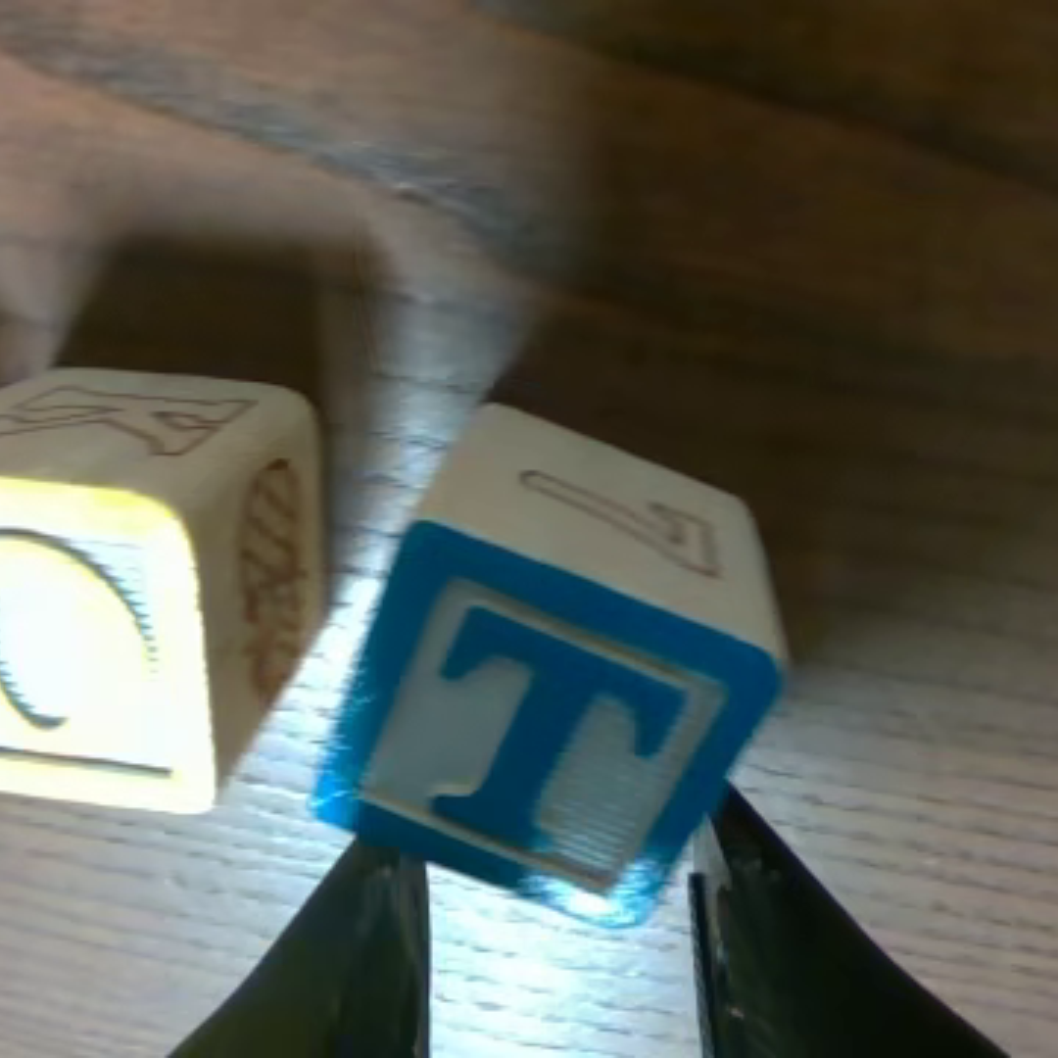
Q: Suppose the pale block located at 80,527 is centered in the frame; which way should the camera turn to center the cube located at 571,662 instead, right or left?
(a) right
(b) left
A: (a)
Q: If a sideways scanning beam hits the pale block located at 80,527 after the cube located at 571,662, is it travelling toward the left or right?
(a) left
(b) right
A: (a)
